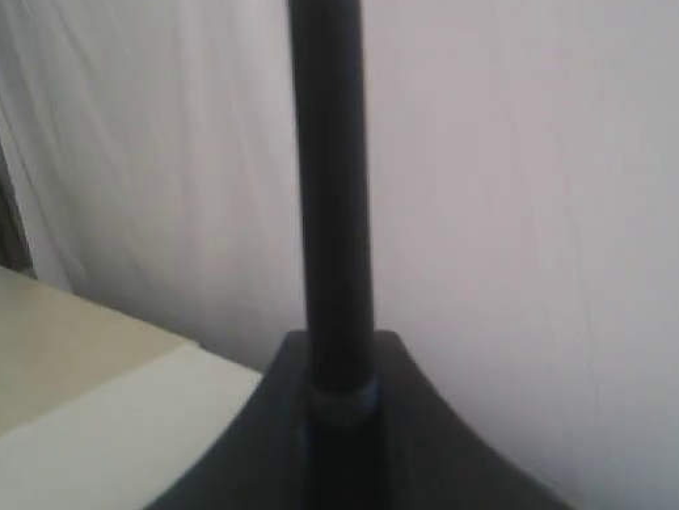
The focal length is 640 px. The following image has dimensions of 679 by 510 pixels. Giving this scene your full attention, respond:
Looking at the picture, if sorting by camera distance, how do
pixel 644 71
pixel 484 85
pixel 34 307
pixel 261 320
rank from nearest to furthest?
1. pixel 644 71
2. pixel 484 85
3. pixel 261 320
4. pixel 34 307

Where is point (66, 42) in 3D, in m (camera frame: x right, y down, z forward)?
(-0.602, -0.468, 1.396)

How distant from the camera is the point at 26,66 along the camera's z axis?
160.5 centimetres

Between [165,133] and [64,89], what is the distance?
0.44 m

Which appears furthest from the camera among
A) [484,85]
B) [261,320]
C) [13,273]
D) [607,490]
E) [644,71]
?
[13,273]

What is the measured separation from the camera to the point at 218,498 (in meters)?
0.07

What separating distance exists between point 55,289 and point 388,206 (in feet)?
4.41

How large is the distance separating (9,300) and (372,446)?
6.449 feet

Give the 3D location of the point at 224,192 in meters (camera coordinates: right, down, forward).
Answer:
(-0.201, -0.110, 1.125)

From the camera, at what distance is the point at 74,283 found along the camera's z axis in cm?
191.0

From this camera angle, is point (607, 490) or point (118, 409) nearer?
point (607, 490)

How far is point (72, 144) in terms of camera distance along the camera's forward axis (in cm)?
156.1

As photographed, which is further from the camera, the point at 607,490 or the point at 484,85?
the point at 607,490

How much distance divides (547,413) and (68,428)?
0.74 m

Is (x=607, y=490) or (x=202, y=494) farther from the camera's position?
(x=607, y=490)

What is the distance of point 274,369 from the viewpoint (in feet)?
0.35

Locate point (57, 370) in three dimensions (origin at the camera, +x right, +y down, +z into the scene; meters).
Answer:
(-0.555, 0.225, 1.289)

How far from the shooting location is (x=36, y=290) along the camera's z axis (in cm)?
186.4

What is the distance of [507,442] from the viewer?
84.2 cm

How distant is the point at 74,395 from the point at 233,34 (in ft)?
2.28

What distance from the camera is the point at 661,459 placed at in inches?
27.18

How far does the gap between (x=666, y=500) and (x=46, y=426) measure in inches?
35.42

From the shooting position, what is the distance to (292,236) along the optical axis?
1.02 meters
